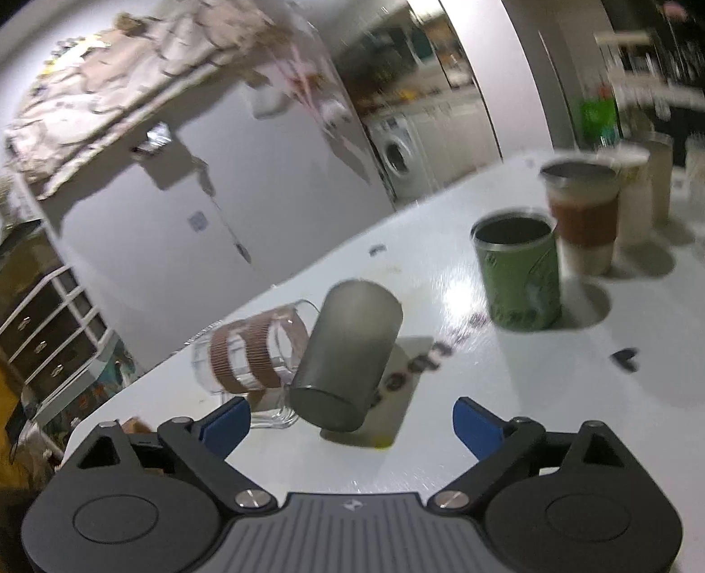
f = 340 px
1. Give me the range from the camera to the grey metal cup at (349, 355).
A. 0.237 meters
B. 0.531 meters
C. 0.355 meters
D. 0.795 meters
A
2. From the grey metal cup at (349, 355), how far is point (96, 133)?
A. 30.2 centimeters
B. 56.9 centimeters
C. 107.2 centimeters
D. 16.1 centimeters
C
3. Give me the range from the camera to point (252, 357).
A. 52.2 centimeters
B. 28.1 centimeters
B
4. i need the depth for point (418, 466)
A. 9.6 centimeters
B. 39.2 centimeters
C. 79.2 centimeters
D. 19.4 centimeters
D
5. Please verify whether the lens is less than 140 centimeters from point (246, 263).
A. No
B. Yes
B
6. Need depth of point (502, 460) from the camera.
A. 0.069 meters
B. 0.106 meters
A
